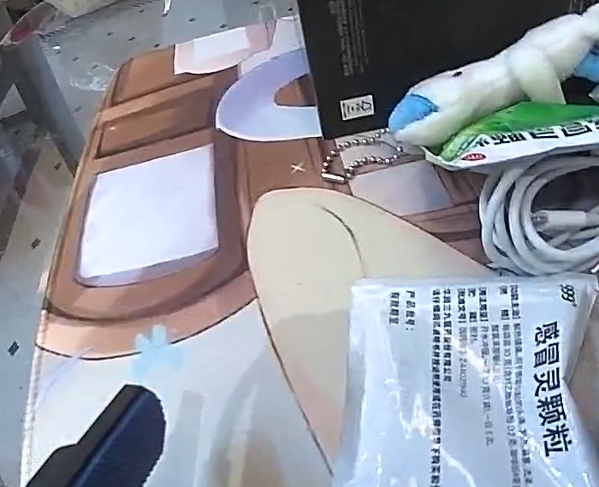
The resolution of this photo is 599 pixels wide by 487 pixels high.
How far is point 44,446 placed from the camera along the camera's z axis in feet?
0.452

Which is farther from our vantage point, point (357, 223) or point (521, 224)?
point (357, 223)

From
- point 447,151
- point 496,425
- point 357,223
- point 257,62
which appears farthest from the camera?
point 257,62

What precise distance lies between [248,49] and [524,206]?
0.641ft

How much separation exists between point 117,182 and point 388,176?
4.50 inches

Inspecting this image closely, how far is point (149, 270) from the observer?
0.177 m

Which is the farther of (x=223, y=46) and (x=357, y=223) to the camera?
(x=223, y=46)

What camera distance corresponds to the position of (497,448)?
0.105m

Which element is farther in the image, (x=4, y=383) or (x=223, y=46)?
(x=223, y=46)

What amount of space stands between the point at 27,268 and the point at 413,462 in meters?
0.167

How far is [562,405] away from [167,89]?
0.235 m

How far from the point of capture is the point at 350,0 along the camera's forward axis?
163 millimetres

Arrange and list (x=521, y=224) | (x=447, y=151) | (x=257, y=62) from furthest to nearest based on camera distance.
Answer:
(x=257, y=62) > (x=447, y=151) > (x=521, y=224)

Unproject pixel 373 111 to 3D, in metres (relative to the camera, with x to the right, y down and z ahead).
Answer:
(0.028, -0.051, 0.198)

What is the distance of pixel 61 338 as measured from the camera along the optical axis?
0.165 metres

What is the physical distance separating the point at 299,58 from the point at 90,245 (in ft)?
0.461

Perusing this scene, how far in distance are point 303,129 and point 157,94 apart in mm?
96

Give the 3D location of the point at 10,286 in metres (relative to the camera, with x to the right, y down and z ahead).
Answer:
(-0.120, 0.017, 0.193)

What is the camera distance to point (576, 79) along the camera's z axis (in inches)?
6.48

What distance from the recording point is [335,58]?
18.0 cm

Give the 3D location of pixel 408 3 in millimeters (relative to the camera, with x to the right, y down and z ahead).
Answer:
(36, -83, 166)

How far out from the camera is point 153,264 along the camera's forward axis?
17.9 centimetres

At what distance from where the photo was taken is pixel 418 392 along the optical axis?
0.121 meters
